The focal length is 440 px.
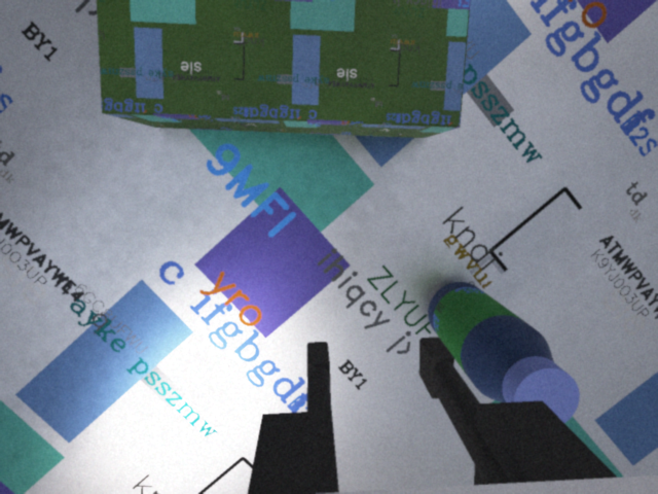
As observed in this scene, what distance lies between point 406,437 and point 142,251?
0.790ft

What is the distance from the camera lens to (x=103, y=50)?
21.6 centimetres

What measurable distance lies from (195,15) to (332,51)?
0.224 ft

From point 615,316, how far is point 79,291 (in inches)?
15.38

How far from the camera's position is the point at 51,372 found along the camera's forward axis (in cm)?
32.4

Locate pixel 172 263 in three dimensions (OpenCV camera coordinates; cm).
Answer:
(-11.1, 1.2, 31.2)

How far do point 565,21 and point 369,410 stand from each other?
0.996ft

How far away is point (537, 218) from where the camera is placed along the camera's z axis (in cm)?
31.4

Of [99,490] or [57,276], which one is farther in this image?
[99,490]

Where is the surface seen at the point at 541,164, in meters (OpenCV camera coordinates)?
(0.148, -0.058, 0.307)

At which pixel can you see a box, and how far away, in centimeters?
(285, 65), 21.9 centimeters

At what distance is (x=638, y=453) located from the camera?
34.8 cm

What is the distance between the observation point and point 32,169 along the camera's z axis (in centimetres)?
29.9

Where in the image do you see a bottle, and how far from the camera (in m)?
(500, 350), 0.222 m

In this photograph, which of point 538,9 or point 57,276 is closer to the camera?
point 538,9

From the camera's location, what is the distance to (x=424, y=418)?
0.338m

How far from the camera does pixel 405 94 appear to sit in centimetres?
22.3

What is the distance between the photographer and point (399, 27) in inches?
8.57

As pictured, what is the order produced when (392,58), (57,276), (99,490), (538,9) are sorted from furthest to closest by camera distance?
(99,490)
(57,276)
(538,9)
(392,58)
